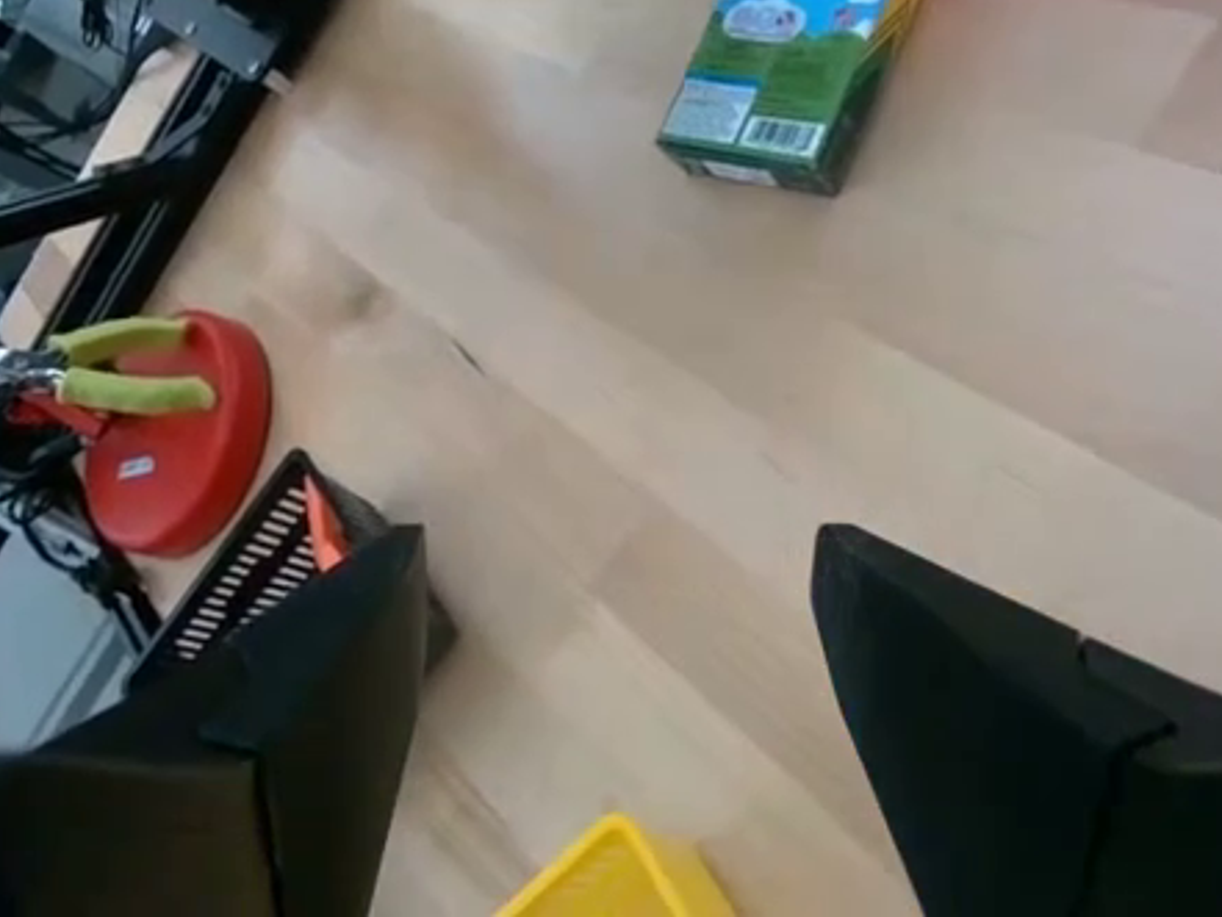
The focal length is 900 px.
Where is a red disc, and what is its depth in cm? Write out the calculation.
Pixel: (173, 464)
Endpoints: (141, 552), (219, 320)
Apparent size = √((219 − 141)² + (552 − 320)²) = 245 px
True size ≈ 13.7 cm
Distance from the camera = focal length × true size / apparent size = 900 × 13.7 / 245 = 50.3 cm
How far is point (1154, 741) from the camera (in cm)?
5.9
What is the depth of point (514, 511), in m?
0.392
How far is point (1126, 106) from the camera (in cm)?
29.5
